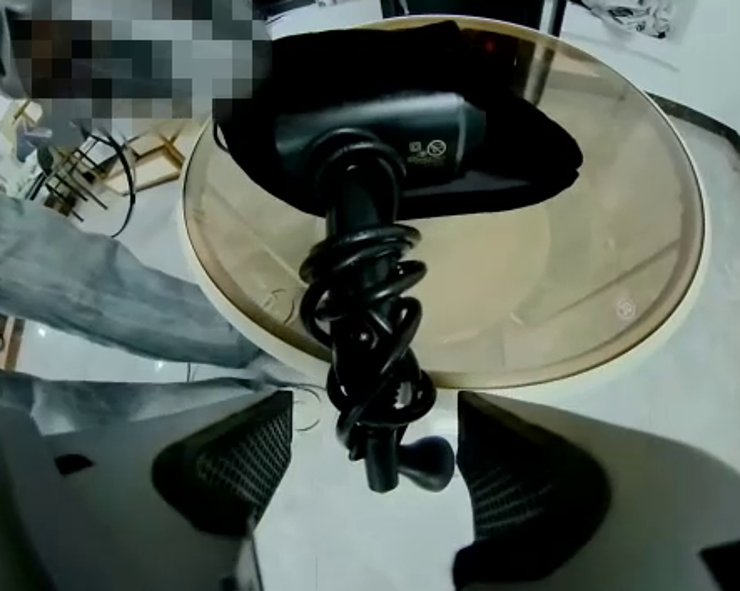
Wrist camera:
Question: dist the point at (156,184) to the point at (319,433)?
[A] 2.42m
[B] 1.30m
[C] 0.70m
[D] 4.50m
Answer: [B] 1.30m

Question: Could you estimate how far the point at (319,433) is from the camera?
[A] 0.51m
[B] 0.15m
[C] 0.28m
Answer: [A] 0.51m

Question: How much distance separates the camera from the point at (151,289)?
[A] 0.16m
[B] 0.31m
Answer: [B] 0.31m

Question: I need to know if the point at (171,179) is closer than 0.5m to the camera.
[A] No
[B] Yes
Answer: [A] No

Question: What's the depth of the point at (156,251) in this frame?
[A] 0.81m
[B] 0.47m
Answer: [A] 0.81m

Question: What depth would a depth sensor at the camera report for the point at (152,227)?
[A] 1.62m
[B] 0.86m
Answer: [B] 0.86m

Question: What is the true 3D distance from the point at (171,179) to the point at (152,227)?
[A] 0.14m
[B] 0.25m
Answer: [B] 0.25m

